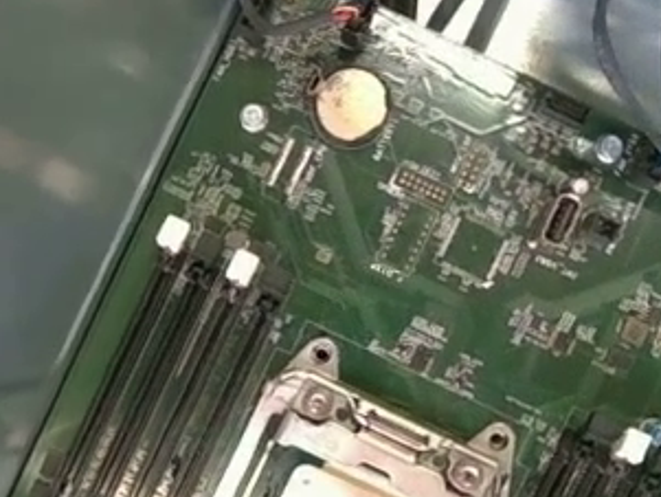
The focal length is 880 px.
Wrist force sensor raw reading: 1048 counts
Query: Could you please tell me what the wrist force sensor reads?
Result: 1048 counts.
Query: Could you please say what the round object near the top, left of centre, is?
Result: It is a coin battery.
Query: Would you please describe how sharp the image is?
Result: Somewhat blurry and low in detail.
Query: Estimate the camera's range to the point at (389, 291). Report lengths in m.
Result: 0.248 m.
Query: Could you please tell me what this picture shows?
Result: It shows a close view of a green computer motherboard with memory slots, a metal CPU socket frame and a round coin battery.
Query: The point at (196, 84) is how far from the camera in m?
Result: 0.246 m.
